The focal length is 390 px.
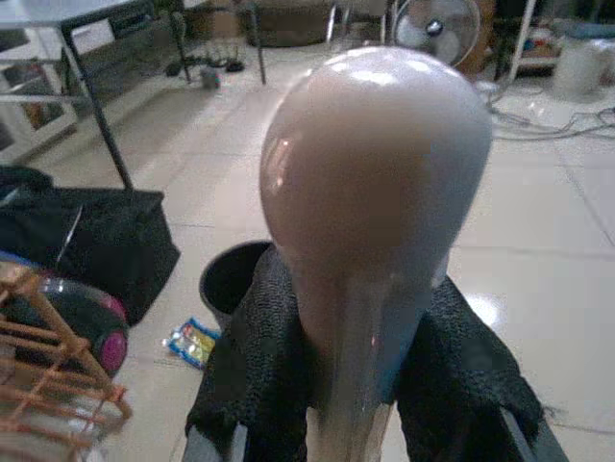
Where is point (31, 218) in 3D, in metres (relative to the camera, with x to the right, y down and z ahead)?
(-0.631, -0.032, 0.874)

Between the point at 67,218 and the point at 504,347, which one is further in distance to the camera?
the point at 67,218

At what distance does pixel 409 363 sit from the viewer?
0.07 m

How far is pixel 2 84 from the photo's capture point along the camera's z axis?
168.0 centimetres

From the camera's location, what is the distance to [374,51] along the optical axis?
6.1 cm

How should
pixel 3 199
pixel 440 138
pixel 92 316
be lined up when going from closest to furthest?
pixel 440 138, pixel 92 316, pixel 3 199

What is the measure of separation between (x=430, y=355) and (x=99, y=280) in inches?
38.62

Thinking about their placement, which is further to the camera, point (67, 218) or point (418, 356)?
point (67, 218)

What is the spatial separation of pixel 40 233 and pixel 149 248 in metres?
0.24

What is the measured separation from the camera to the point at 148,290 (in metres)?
1.05

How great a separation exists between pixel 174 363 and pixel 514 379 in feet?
3.31

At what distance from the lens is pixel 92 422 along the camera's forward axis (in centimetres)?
81.3

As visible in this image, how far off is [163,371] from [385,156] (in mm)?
1017

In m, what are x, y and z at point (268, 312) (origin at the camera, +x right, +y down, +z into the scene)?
(-0.007, 0.013, 0.064)

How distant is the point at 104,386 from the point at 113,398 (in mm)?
40

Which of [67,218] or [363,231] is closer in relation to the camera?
[363,231]

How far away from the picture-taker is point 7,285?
550 mm

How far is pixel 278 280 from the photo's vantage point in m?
0.07

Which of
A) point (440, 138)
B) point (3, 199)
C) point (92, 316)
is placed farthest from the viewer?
point (3, 199)

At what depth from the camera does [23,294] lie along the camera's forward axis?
1.855 feet

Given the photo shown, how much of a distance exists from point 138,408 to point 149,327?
0.726 ft

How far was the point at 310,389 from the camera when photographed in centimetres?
7.0

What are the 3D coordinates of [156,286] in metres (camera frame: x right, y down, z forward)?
(-0.432, 0.151, 1.088)
